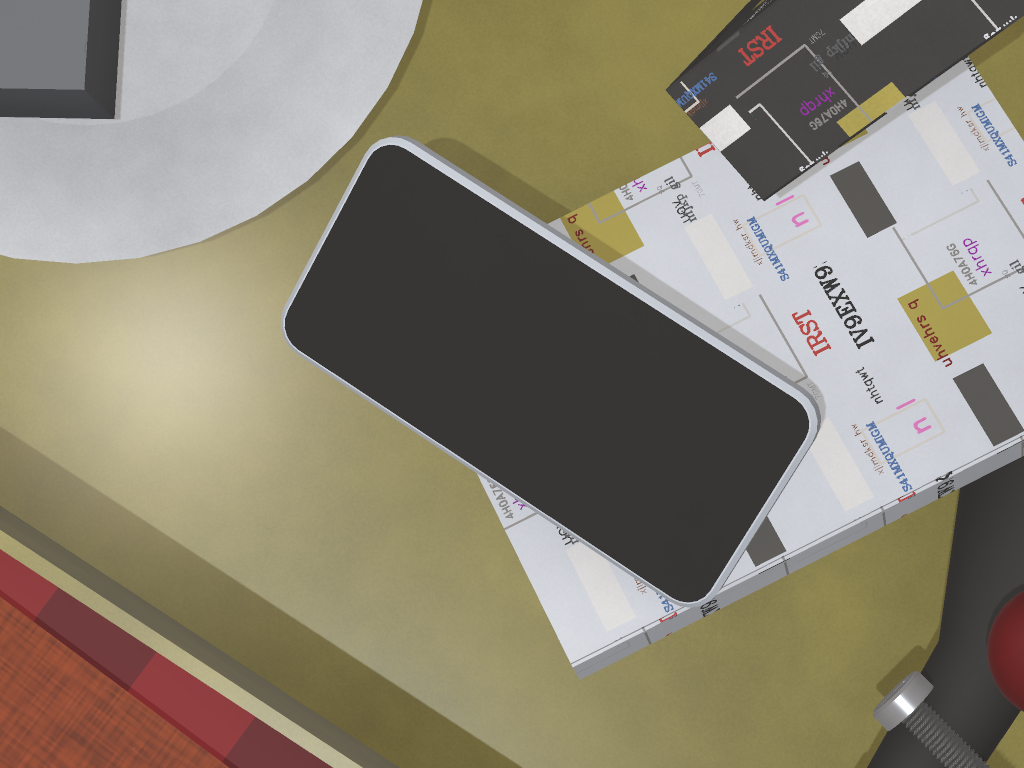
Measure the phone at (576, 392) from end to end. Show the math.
Real span ~ 15.2 cm
Opposite edges: (325, 231), (767, 514)
Apparent span = sqrt((767 - 325)**2 + (514 - 231)**2) = 525 px
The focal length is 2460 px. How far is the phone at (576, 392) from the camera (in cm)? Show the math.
Distance from the camera = focal length * real span / apparent span = 2460 * 15.2 / 525 = 71.2 cm
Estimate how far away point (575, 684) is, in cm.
78.5
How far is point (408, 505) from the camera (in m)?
0.791
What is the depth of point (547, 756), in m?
0.782
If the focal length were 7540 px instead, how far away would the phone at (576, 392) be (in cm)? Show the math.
Distance from the camera = focal length * real span / apparent span = 7540 * 15.2 / 525 = 218.3 cm
